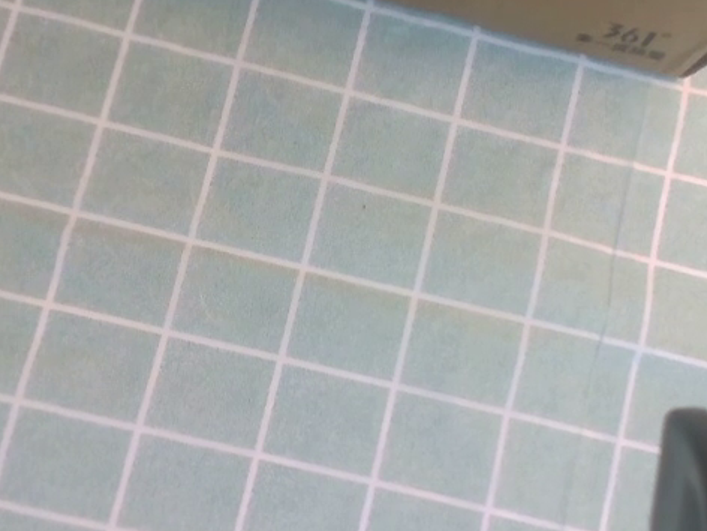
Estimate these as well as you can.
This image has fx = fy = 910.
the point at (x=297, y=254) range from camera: 38.6 cm
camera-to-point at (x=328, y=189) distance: 39.2 cm
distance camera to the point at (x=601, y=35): 37.4 cm
